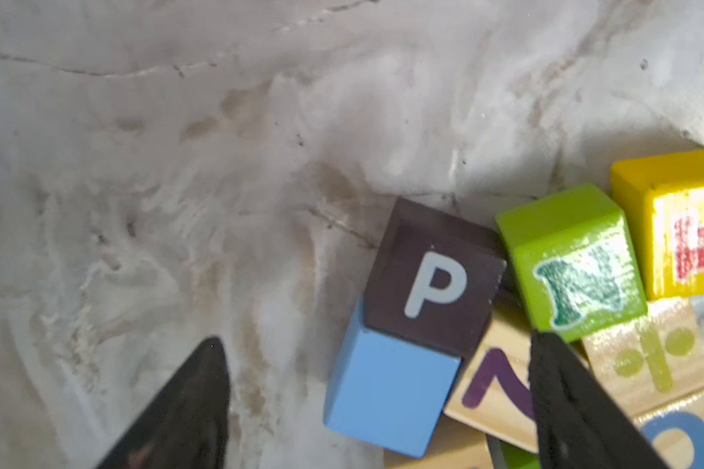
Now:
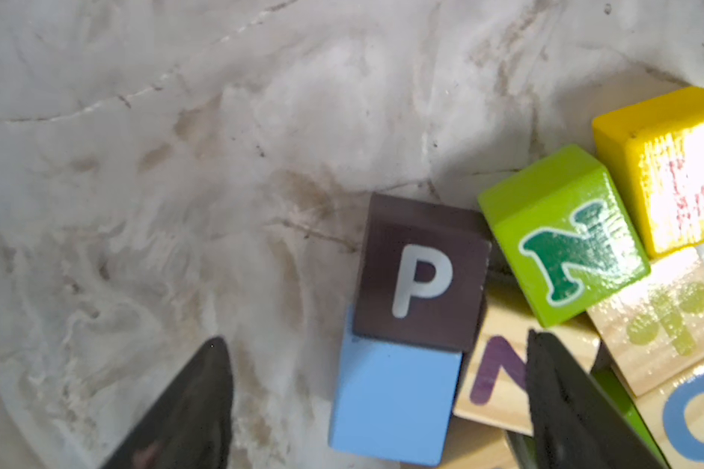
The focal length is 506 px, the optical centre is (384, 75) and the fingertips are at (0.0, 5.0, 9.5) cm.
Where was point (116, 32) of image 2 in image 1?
[181, 4]
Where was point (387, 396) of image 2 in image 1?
[386, 386]
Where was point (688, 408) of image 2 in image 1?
[657, 439]
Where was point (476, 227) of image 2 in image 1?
[492, 245]
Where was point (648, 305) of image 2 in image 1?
[637, 342]
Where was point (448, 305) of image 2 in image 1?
[457, 313]
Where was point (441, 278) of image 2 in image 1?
[454, 287]
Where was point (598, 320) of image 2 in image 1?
[590, 349]
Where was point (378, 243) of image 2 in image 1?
[402, 245]
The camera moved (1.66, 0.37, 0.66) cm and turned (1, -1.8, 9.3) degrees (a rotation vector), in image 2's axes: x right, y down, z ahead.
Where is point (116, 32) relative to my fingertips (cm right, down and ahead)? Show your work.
Match in image 1: (181, 4)
Lens distortion: small
With the camera's turn undone = (181, 4) rotated by (-1, 1.8, -9.3) degrees = (192, 46)
Parallax in x = 192 − 116 = 76 px
Pixels from centre = 192 − 384 = -192 px
Depth = (focal length × move right − pixels from centre × move ahead) / parallax = (506 × 1.66 − (-192) × 0.66) / 76 = (839.96 − (-126.72)) / 76 = 966.68 / 76 = 12.7 cm
Right of the camera = (x − centre x) × depth / focal length = (116 − 384) × 12.7 / 506 = -6.7 cm
Down from the camera = (y − centre y) × depth / focal length = (32 − 75) × 12.7 / 506 = -1.1 cm
Offset = (right, down, depth) − fingertips = (-6.7, -1.1, 12.7) − (0.0, 5.0, 9.5) = (-6.7, -6.1, 3.2) cm
Would closing now pinch that exact spot? no
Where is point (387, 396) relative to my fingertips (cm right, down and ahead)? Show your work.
Match in image 1: (386, 386)
Lens distortion: small
With the camera's turn undone = (386, 386) rotated by (-1, 1.8, -9.3) degrees = (454, 393)
Parallax in x = 454 − 387 = 67 px
Pixels from centre = 454 − 384 = 70 px
Depth = (focal length × move right − pixels from centre × move ahead) / parallax = (506 × 1.66 − 70 × 0.66) / 67 = (839.96 − 46.2) / 67 = 793.76 / 67 = 11.8 cm
Right of the camera ≈ 0.1 cm
Down from the camera ≈ 7.0 cm
Offset = (right, down, depth) − fingertips = (0.1, 7.0, 11.8) − (0.0, 5.0, 9.5) = (0.1, 2.0, 2.3) cm
Would closing now pinch that exact spot? no
